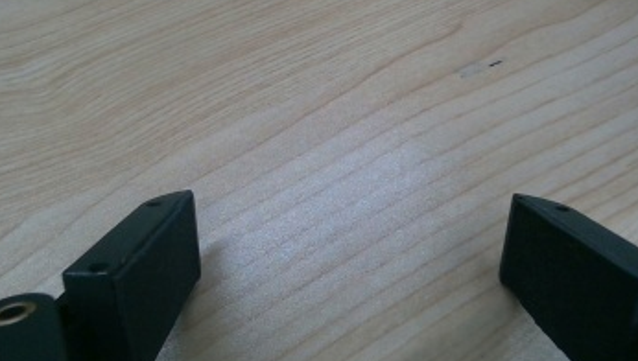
Depth estimate for the surface at (58, 83), please.
13.3 cm
which is nearer, the surface at (246, 118) or the surface at (148, 24)
the surface at (246, 118)
Which is more close to camera, the surface at (275, 264) or the surface at (155, 122)?
the surface at (275, 264)
Quick sanity check: the surface at (205, 69) more than 7.9 cm out from the camera? (Y/N)
Y
What's the camera depth reading for the surface at (225, 83)?
13.5 cm
